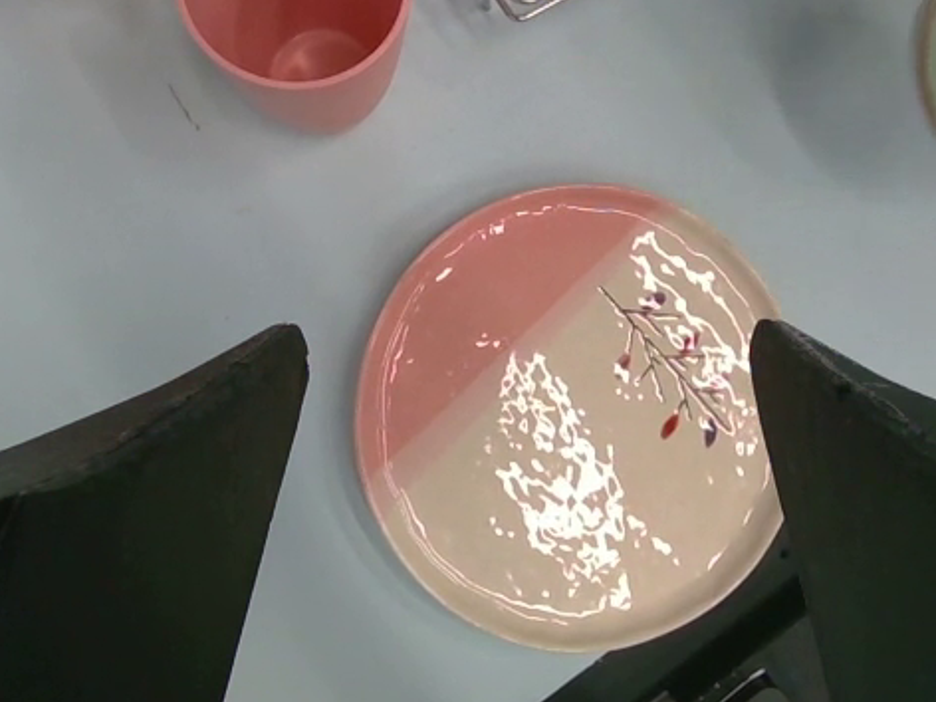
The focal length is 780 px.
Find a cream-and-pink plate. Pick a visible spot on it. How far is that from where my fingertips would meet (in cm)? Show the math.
Where the fingertips would meet: pixel (524, 344), depth: about 14.9 cm
Cream-and-pink plate: pixel (564, 465), depth: about 34.9 cm
Ahead = object depth - fingertip depth = 34.9 - 14.9 = 20.0 cm
Right of the fingertips: about 1.5 cm
Down from the fingertips: about 7.8 cm
Distance = sqrt(ahead^2 + right^2 + down^2) = sqrt(20.0^2 + 1.5^2 + 7.8^2) = 21.5 cm
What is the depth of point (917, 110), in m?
0.411
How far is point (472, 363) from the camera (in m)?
0.347
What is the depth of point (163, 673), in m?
0.094
